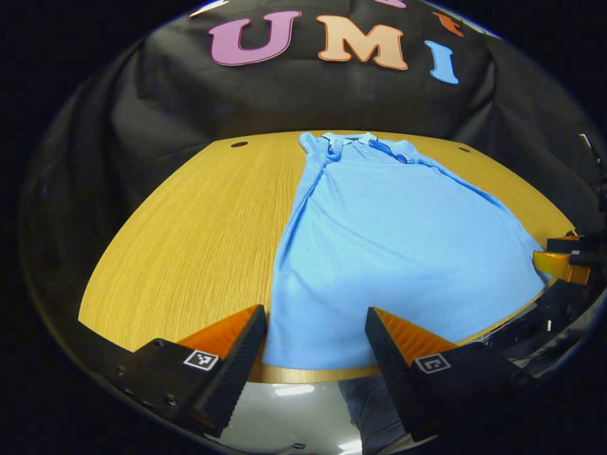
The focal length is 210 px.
- range the counter at [200, 239] to the shirt at [396, 253]: 0.221 m.
- the counter at [200, 239] observed depth: 0.221 m.
- camera range to the shirt at [396, 253]: 0.186 m.
- depth at the point at [196, 303]: 0.154 m.
- measured depth of the point at [391, 163]: 0.368 m.
- camera depth of the point at [219, 208]: 0.271 m.
- d(the point at [226, 196], the point at [196, 303]): 0.196 m.
- more distant: the point at [203, 260] or the point at [226, 196]: The point at [226, 196].
